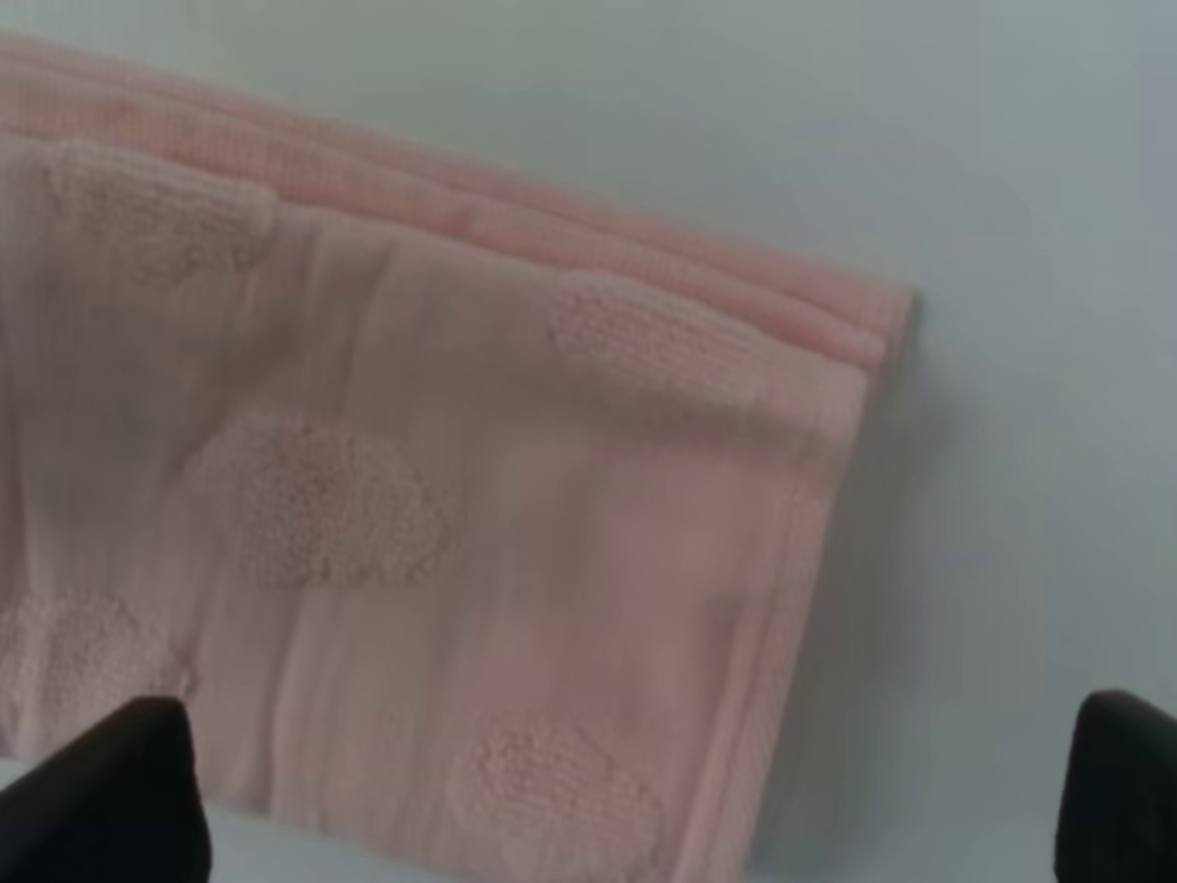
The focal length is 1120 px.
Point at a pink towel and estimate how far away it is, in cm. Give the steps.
Pixel: (418, 460)
Endpoints: (272, 814), (457, 161)
Size in pixels = sqrt((457 - 272)^2 + (814 - 161)^2) = 679 px
Real size ≈ 12.3 cm
Distance from the camera = focal length * real size / size in pixels = 1120 * 12.3 / 679 = 20.3 cm
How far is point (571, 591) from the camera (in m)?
0.200
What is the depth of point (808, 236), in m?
0.205
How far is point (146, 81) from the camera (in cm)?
19.7
